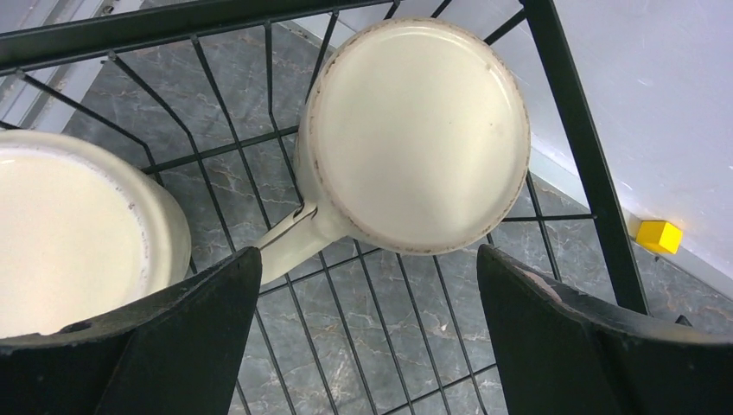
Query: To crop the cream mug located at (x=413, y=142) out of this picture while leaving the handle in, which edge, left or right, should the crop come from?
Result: right
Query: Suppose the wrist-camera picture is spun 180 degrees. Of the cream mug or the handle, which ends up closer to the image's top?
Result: the handle
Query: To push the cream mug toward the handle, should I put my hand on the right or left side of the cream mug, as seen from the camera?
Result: right
